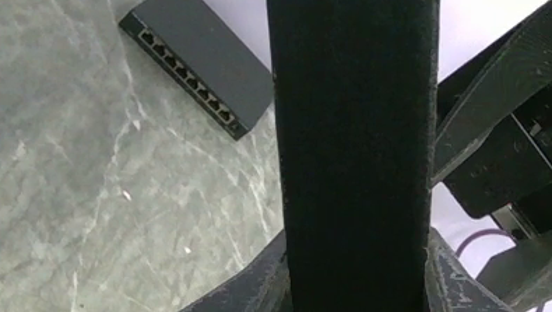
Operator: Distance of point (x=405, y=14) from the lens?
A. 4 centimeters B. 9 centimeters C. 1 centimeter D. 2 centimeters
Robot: B. 9 centimeters
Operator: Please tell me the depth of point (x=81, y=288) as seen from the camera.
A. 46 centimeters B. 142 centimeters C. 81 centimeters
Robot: A. 46 centimeters
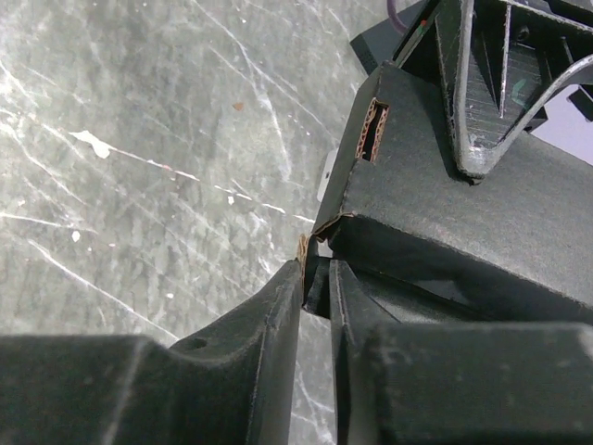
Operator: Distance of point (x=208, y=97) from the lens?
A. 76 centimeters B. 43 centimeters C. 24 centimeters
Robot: B. 43 centimeters
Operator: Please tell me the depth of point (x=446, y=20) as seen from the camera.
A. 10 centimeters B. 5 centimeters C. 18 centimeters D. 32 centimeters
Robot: C. 18 centimeters
